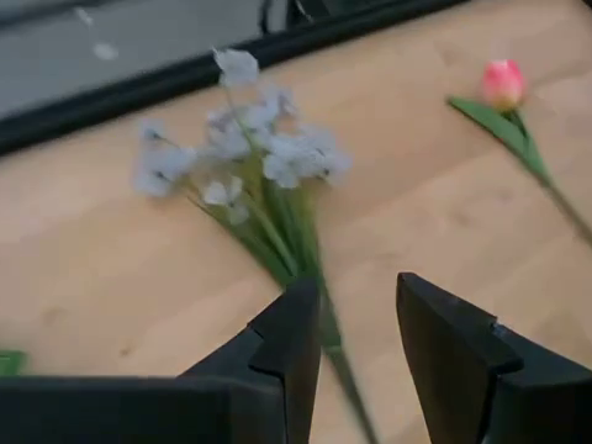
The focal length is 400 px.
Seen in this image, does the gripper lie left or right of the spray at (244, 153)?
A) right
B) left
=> A
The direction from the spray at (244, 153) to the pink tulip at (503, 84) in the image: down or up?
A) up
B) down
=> A
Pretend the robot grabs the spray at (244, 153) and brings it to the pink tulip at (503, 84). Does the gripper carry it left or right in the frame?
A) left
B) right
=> B
